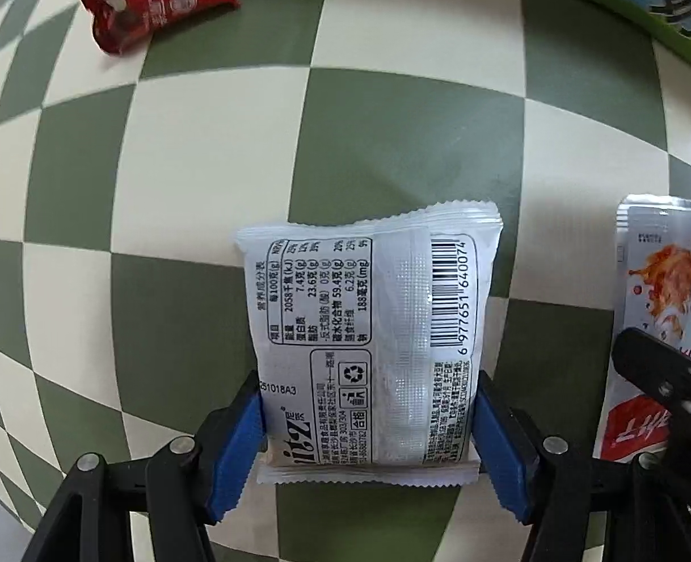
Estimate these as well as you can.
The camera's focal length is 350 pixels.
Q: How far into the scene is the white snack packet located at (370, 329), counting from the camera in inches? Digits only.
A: 4
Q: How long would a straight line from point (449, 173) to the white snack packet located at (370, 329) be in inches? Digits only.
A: 2
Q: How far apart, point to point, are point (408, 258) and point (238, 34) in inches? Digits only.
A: 4
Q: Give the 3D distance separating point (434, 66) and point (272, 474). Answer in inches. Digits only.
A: 6
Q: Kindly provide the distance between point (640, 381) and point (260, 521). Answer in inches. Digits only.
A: 6
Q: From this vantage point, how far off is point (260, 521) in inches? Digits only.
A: 5
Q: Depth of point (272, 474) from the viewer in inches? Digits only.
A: 4
